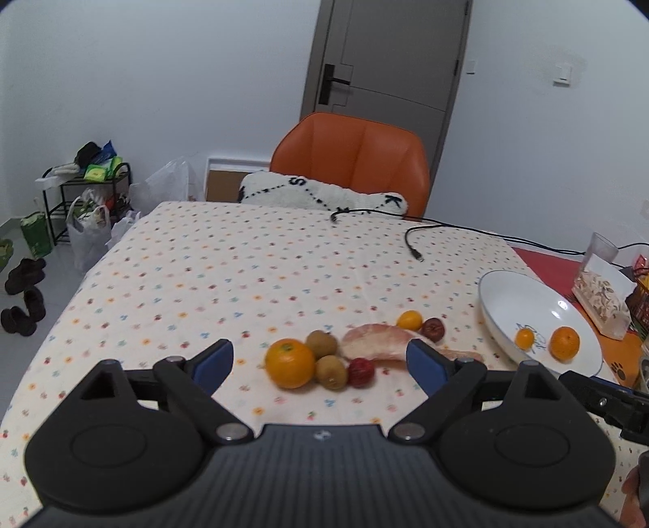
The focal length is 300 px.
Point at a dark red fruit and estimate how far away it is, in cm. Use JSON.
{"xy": [361, 369], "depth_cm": 23.4}
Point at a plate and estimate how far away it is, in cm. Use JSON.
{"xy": [514, 301], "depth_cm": 36.8}
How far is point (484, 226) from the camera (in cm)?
131.2
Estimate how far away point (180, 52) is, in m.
1.20
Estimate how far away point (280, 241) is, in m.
0.43
